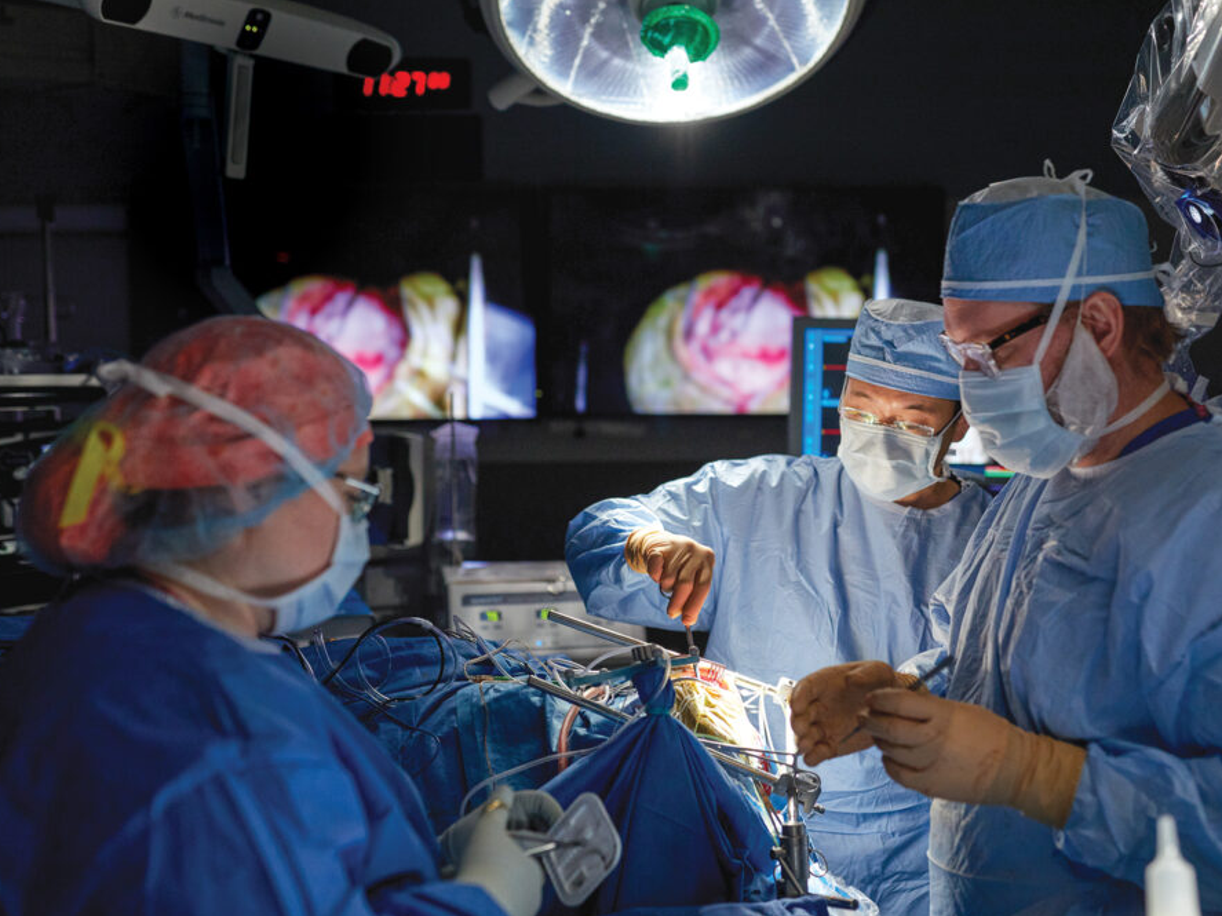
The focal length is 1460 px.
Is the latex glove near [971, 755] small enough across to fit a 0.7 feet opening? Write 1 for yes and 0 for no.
1
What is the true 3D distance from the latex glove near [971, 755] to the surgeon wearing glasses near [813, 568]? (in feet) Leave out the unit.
2.8
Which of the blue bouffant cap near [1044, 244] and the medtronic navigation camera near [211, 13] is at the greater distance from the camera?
medtronic navigation camera
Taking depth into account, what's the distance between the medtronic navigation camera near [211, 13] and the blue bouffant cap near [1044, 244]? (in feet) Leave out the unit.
4.3
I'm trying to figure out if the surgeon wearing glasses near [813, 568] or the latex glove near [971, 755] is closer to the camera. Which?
latex glove
